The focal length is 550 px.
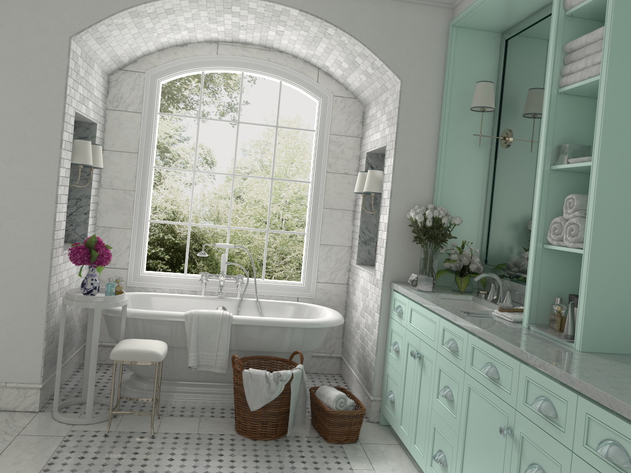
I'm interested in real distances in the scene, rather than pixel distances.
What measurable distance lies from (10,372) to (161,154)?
6.65 m

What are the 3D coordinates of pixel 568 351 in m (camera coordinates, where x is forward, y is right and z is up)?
(2.42, 1.12, -0.61)

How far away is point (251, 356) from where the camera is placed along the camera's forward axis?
4251mm

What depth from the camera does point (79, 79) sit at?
424cm

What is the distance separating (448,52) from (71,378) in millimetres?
4212

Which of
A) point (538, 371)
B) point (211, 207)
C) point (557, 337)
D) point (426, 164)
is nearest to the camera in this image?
point (538, 371)

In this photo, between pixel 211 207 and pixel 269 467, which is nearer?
pixel 269 467

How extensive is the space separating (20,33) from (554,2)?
354 cm

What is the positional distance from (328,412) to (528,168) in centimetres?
224

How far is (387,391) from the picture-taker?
4.23 m

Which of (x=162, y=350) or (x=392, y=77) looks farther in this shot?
(x=392, y=77)

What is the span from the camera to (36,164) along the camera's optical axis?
13.0 ft

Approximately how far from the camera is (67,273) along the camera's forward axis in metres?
4.39

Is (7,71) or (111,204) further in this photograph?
(111,204)

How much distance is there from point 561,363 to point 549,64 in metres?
1.58

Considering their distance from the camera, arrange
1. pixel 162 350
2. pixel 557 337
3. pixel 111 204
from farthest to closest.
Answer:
pixel 111 204, pixel 162 350, pixel 557 337

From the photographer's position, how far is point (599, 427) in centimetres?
188

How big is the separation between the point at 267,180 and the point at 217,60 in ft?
17.3

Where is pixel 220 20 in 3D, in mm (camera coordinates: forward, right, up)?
(4685, -812, 1656)

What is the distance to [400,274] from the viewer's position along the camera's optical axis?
439 centimetres

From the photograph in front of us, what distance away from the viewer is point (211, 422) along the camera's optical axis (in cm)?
410

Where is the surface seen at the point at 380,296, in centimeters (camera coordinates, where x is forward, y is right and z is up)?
(437, 52, -67)

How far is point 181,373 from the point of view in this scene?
4418 mm
